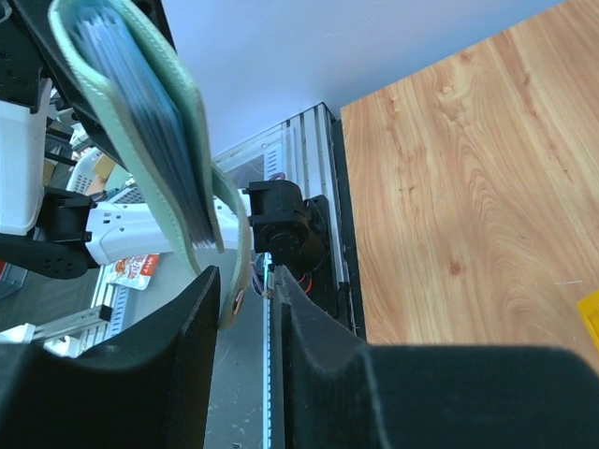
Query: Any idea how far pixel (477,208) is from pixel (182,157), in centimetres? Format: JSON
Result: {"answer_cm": 44.6}
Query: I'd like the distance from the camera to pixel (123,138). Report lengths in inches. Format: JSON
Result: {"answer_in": 4.4}
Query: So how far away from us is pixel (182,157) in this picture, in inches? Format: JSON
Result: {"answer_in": 4.9}
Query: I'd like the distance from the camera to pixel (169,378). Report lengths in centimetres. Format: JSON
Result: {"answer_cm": 6.2}
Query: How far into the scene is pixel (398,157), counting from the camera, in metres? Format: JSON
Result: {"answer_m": 0.594}
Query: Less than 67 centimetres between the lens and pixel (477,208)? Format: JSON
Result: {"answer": true}
